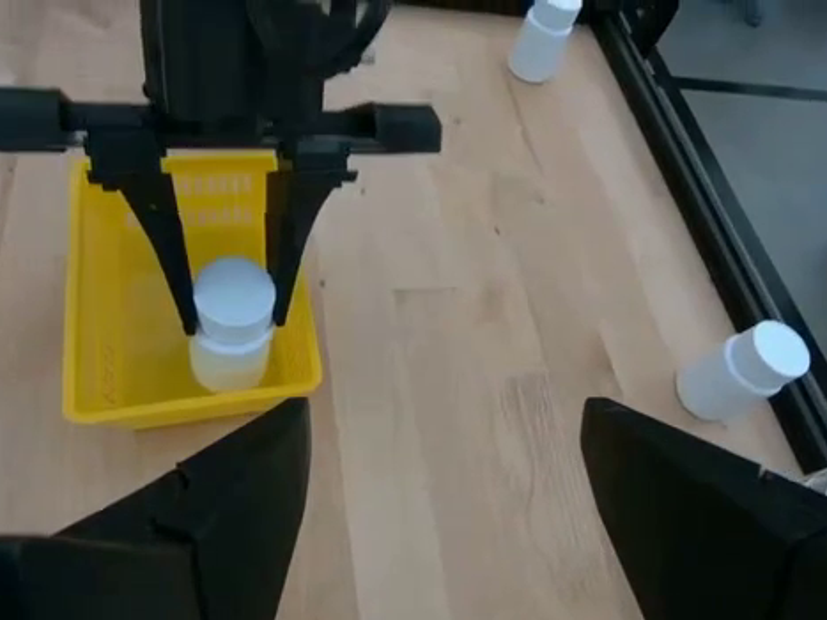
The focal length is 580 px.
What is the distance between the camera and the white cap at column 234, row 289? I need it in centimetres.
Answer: Close to 24.9 cm.
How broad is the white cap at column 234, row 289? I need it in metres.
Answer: The white cap at column 234, row 289: about 0.033 m.
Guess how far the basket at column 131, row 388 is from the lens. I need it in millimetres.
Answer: I'd say 311 mm.
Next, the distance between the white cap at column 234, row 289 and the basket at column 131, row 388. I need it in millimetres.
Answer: Roughly 108 mm.
